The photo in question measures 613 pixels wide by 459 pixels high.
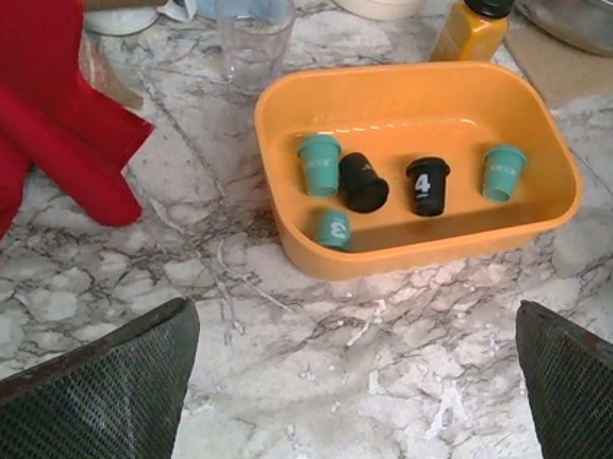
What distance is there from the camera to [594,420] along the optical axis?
0.307 feet

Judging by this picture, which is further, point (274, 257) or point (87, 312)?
point (274, 257)

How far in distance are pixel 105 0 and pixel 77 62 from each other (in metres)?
0.052

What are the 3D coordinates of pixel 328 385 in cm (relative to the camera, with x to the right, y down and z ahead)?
(1.5, 10.8, 39.0)

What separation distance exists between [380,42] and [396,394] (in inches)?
13.65

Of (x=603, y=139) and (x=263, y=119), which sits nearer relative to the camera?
(x=263, y=119)

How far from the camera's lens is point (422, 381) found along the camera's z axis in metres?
0.400

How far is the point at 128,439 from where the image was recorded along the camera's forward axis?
0.111m

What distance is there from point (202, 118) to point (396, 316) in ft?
0.756

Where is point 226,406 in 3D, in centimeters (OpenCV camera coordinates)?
(-5.2, 11.6, 37.5)

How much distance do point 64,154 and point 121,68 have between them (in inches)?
6.48

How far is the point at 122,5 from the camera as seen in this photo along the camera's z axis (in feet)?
1.503

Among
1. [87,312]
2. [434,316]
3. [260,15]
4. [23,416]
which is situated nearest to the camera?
[23,416]

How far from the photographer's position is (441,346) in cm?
41.5

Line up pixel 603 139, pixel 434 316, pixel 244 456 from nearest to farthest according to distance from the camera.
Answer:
1. pixel 244 456
2. pixel 434 316
3. pixel 603 139

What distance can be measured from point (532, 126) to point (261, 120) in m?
0.234

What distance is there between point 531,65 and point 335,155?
26.9 cm

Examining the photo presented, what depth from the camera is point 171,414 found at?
0.439ft

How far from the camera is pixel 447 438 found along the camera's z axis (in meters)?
0.383

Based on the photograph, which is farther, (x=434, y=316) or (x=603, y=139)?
(x=603, y=139)

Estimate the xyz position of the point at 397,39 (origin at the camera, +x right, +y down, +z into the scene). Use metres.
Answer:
(0.092, -0.191, 0.569)

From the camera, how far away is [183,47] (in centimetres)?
52.2

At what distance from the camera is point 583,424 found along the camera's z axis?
99mm
